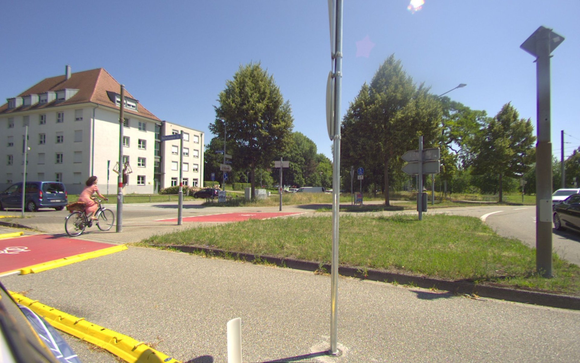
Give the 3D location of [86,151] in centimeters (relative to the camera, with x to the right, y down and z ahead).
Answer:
(-2577, -365, 3900)

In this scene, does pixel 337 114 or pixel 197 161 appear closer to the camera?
pixel 337 114

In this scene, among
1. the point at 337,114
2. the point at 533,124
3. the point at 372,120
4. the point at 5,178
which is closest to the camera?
the point at 337,114

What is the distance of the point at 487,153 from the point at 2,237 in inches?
1607

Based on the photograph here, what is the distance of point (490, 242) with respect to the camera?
7211mm

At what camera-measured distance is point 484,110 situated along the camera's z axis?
35275mm

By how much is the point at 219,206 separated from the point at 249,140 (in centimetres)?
636

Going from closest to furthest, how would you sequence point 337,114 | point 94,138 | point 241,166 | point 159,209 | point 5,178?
point 337,114, point 159,209, point 241,166, point 94,138, point 5,178

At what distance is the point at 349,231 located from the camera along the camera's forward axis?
890 centimetres

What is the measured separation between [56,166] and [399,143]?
144 feet

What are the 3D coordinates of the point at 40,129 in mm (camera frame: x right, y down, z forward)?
(-34694, -7055, 42621)

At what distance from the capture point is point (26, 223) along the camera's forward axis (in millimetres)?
10504

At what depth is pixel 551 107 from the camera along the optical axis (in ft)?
14.7

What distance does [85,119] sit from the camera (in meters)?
39.3

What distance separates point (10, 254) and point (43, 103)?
157 ft

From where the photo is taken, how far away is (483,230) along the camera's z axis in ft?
31.2

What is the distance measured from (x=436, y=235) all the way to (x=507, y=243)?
1679 millimetres

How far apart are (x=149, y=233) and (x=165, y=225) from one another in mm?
1965

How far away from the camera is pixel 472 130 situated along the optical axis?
41.9m

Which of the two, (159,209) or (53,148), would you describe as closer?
(159,209)

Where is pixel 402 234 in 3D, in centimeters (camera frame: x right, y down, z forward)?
(321, 143, 828)

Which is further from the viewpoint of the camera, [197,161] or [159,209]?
[197,161]

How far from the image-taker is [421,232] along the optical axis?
26.4ft
